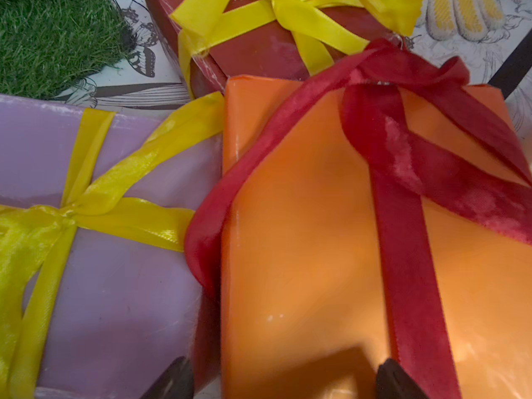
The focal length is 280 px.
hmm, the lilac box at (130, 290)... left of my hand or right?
Left
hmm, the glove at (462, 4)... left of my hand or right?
Right
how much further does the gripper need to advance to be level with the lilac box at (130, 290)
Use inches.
1.3 in
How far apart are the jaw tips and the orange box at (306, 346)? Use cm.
1.3 cm
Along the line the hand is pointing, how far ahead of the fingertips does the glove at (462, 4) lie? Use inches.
12.9 in
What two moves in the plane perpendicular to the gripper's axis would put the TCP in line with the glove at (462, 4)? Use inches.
Right 8.0 in; up 5.7 in
